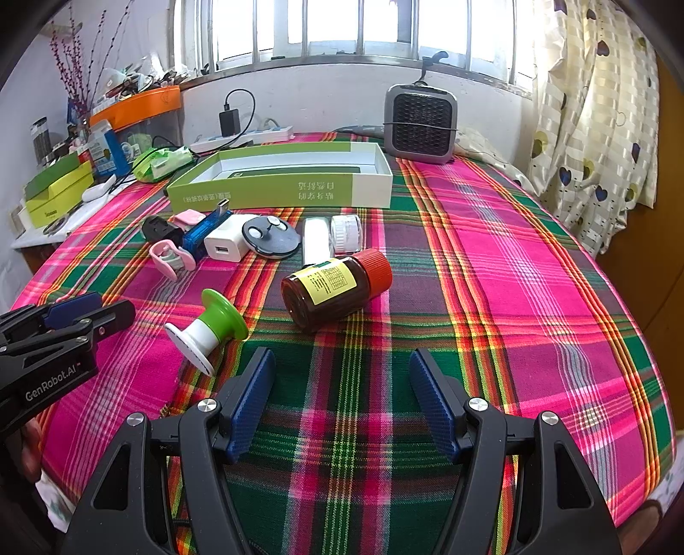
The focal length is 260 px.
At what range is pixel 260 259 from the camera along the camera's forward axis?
0.615 feet

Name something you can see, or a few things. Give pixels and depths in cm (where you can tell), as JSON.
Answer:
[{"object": "small clear jar", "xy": [347, 233]}, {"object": "round dark lid", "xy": [270, 237], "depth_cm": 18.2}, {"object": "brown bottle", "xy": [336, 288], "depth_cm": 12.7}]

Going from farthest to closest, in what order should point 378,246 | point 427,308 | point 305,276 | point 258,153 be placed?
point 258,153, point 378,246, point 427,308, point 305,276

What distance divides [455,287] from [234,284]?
150 millimetres

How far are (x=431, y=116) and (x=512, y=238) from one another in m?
0.243

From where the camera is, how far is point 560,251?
0.204 meters

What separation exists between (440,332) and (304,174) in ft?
0.586

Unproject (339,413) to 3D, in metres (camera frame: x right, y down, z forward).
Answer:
(0.000, 0.056, 0.106)

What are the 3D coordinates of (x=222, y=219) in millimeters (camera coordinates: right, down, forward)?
(-99, -56, 199)

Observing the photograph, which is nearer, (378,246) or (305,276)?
(305,276)

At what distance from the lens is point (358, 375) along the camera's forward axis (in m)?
0.120

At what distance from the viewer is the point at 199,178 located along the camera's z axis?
29.3 centimetres

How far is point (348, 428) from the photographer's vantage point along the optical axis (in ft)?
0.330

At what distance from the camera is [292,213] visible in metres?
0.241

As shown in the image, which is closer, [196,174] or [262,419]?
[262,419]

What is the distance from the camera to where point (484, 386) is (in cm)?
11.2

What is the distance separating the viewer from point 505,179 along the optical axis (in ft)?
1.216

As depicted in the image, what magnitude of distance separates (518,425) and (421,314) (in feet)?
0.299
